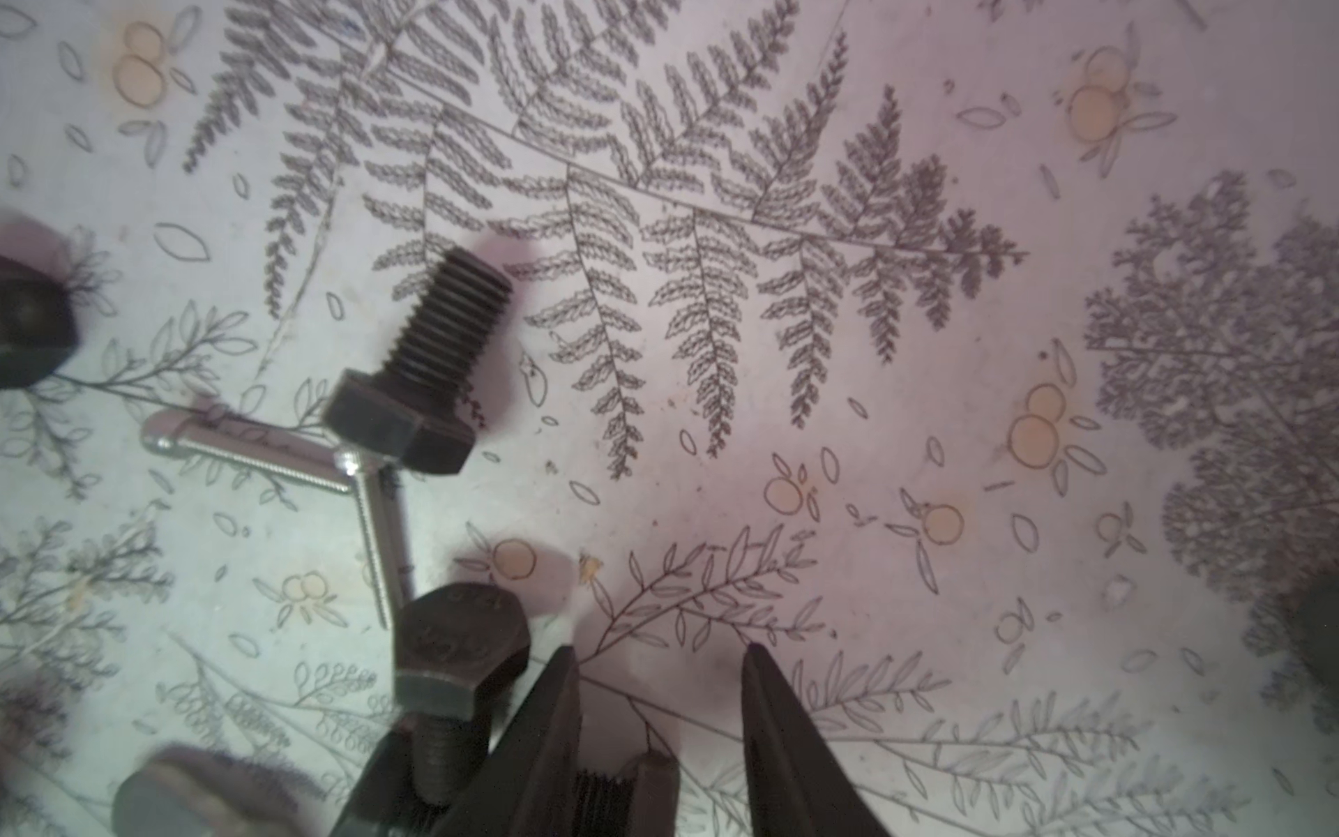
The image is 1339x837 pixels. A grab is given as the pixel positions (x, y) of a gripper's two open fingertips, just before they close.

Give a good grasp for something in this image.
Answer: [[127, 545], [278, 318]]

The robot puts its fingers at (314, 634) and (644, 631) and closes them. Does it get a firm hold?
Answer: Yes

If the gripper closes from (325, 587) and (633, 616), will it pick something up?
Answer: Yes

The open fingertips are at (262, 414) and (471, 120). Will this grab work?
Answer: No

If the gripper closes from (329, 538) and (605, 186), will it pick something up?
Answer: Yes

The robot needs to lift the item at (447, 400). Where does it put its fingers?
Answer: [[366, 291], [564, 435]]

